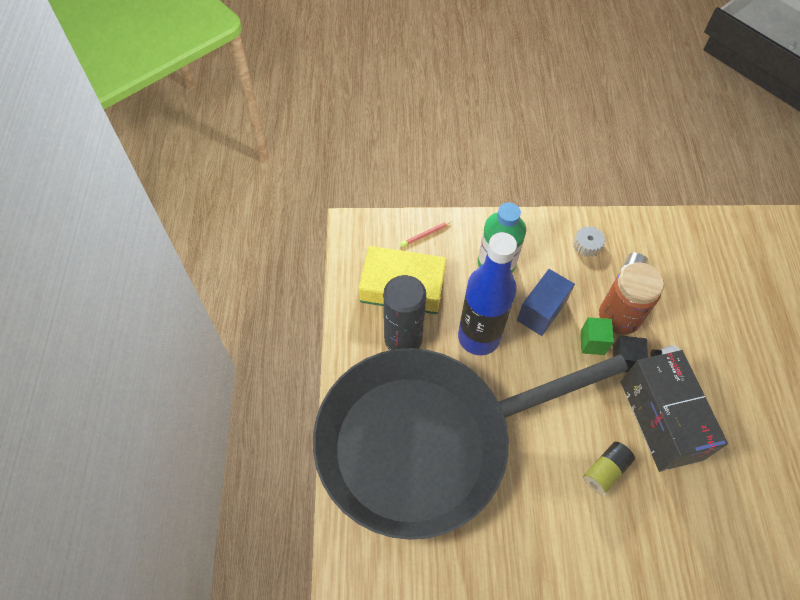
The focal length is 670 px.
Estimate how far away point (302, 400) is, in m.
1.572
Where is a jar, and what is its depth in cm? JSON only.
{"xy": [632, 297], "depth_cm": 86.3}
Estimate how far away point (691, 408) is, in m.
0.816
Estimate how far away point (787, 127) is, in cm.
200.3
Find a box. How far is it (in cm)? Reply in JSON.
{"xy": [672, 411], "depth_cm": 81.4}
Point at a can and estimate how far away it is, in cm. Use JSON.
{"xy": [404, 312], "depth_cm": 81.3}
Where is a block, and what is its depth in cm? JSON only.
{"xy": [596, 336], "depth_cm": 89.8}
